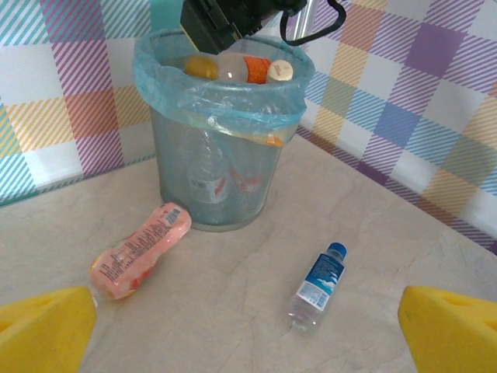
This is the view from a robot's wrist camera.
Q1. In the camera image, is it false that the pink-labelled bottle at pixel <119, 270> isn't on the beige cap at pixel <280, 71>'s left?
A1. yes

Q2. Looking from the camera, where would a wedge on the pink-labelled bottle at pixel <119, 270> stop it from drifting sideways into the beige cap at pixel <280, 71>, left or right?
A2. right

